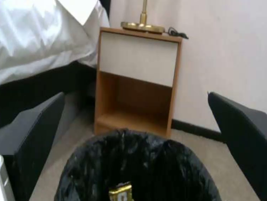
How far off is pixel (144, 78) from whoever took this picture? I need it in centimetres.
Looks like 82.0 centimetres.
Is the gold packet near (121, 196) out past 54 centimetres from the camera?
No
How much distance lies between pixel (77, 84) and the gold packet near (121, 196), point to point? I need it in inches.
Somewhere around 24.4 inches.
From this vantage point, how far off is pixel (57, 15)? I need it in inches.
22.5 inches, roughly.
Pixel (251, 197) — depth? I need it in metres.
It's about 0.749 metres away.
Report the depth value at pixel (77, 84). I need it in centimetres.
I'd say 88.7 centimetres.
